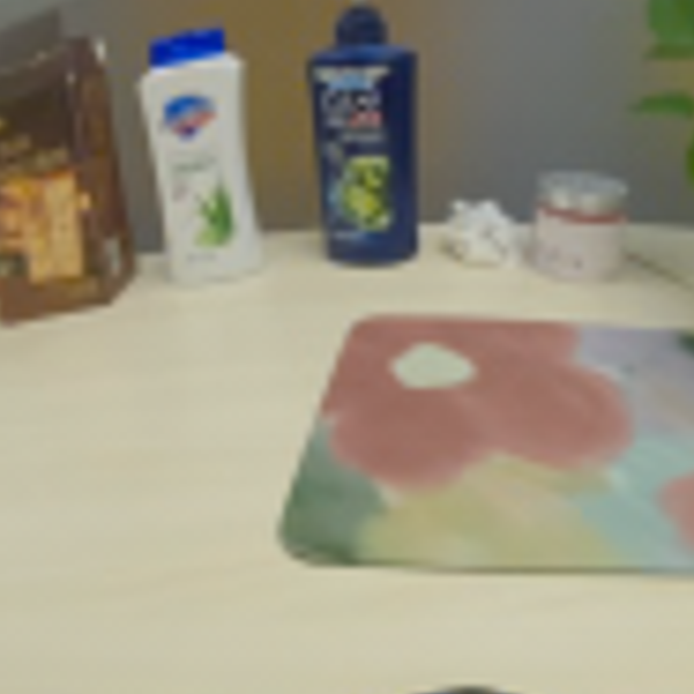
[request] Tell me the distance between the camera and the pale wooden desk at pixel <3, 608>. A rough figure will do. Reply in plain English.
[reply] Approximately 0.25 m.
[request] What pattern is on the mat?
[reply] The mat has a painted-looking floral pattern with a large reddish-pink flower.
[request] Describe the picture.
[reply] A blurry view of a pale desk with a colourful mat in front and bottles, a small jar, a crumpled white item and a brown package along the back.
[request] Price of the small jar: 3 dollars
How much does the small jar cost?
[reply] The small jar costs 3 dollars.
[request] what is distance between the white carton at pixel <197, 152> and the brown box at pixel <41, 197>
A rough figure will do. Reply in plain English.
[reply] Straight line: 0.13 m.
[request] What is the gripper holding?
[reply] Nothing visible
